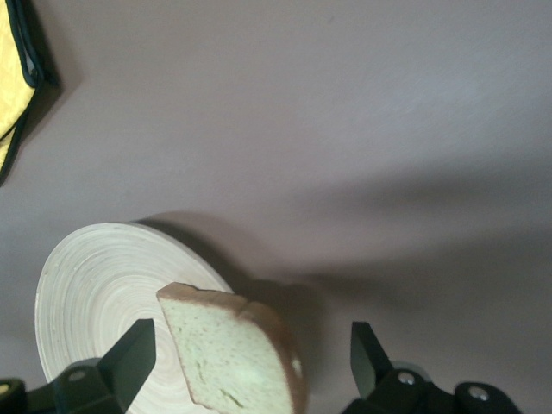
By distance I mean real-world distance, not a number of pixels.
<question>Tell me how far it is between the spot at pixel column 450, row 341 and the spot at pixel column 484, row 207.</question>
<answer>Approx. 10.1cm</answer>
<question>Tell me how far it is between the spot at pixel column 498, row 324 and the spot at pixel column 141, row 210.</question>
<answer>Approx. 32.4cm</answer>
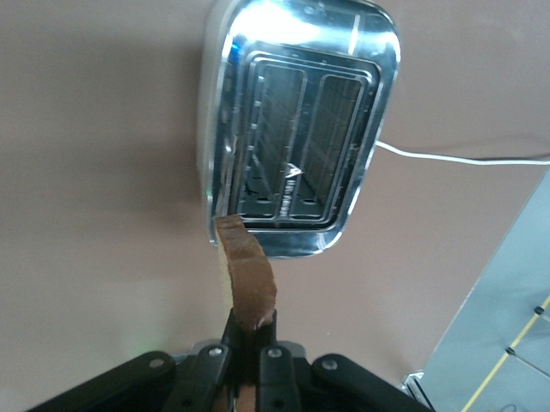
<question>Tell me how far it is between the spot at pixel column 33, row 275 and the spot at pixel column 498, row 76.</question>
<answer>Approx. 77.6cm</answer>
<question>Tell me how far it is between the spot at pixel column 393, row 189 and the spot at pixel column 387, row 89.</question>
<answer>Approx. 32.3cm</answer>
